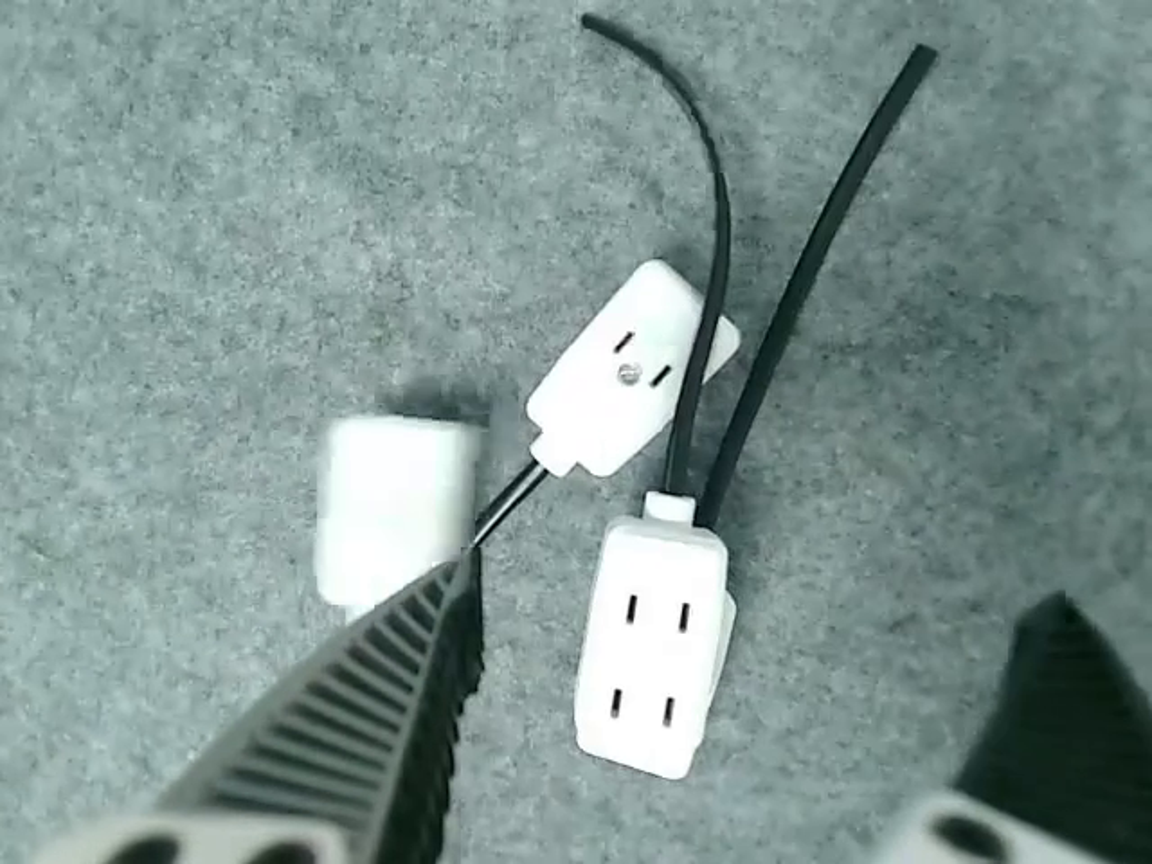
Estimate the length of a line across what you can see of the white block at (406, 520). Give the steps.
Real size ≈ 3.9 cm
Edge pixels: (317, 511), (469, 528)
Size in the image = √((469 − 317)² + (528 − 511)²) = 153 px
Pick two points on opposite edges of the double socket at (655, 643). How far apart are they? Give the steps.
Real size ≈ 5.9 cm
Edge pixels: (630, 765), (682, 513)
Size in the image = √((682 − 630)² + (765 − 513)²) = 257 px
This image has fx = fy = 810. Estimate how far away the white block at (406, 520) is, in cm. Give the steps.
Depth = focal length × real size / size in the image = 810 × 3.9 / 153 = 20.6 cm
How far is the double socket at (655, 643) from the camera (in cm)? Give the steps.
Depth = focal length × real size / size in the image = 810 × 5.9 / 257 = 18.6 cm
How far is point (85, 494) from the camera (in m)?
0.227
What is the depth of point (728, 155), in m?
0.205
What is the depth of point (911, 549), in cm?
21.6
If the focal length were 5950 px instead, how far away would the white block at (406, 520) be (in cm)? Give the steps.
Depth = focal length × real size / size in the image = 5950 × 3.9 / 153 = 151.7 cm
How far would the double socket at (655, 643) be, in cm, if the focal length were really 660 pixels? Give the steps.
Depth = focal length × real size / size in the image = 660 × 5.9 / 257 = 15.2 cm
